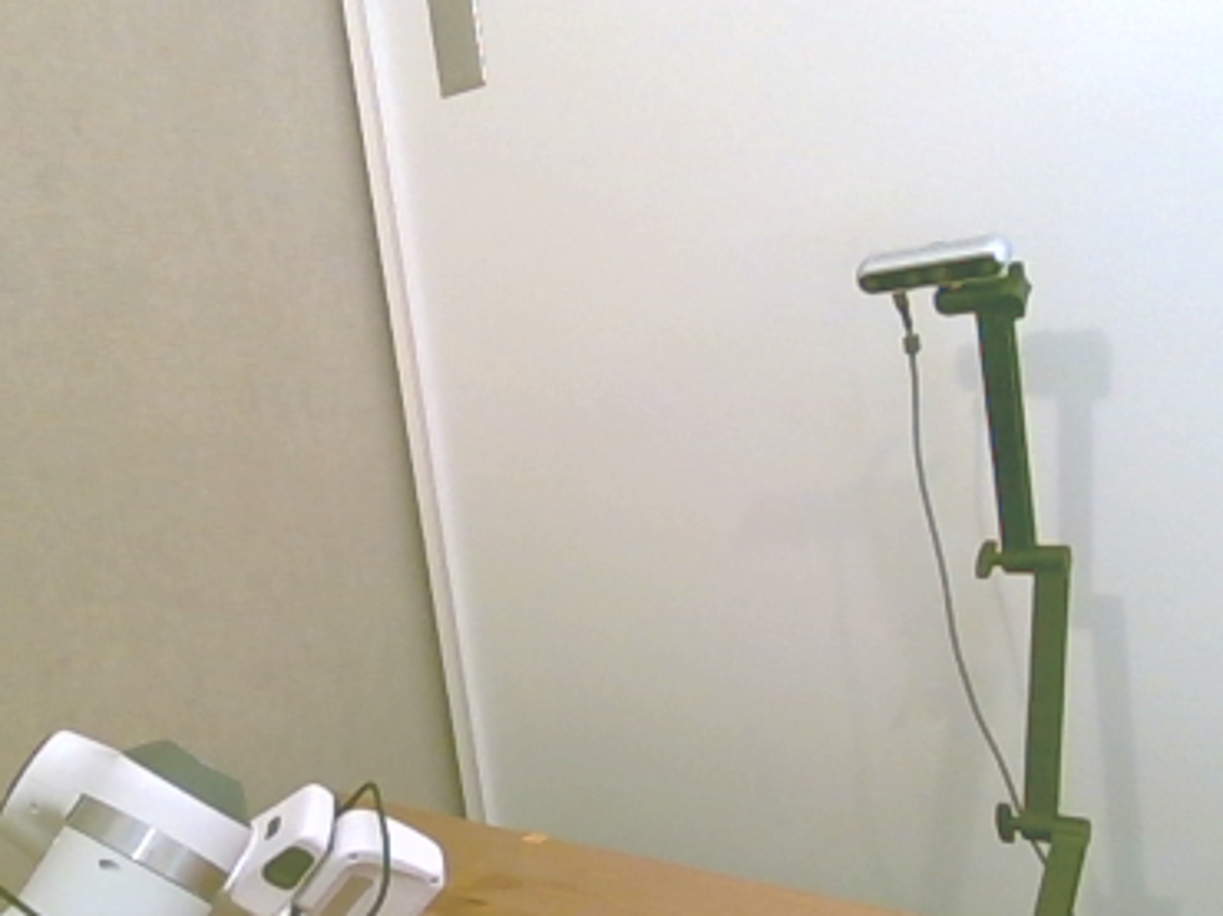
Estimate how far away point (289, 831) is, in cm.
81.5
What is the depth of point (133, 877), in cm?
69.5
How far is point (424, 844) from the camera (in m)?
0.844
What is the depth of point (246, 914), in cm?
80.7
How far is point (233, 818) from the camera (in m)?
0.726
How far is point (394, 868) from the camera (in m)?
0.824
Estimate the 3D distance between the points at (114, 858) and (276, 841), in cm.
13.6
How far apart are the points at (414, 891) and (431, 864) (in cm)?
2.1
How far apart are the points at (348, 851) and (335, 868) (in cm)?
1.4
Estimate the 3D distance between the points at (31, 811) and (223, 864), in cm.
13.0
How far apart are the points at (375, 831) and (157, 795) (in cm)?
16.2
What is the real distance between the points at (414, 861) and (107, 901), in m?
0.202
